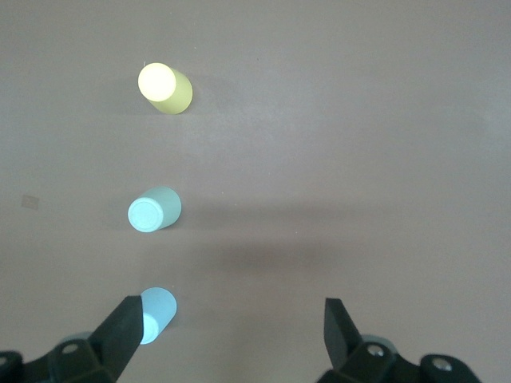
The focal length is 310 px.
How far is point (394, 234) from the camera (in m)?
0.577
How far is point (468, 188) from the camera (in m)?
0.568
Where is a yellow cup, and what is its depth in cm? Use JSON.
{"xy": [164, 85], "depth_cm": 46.0}
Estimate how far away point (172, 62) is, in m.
0.535
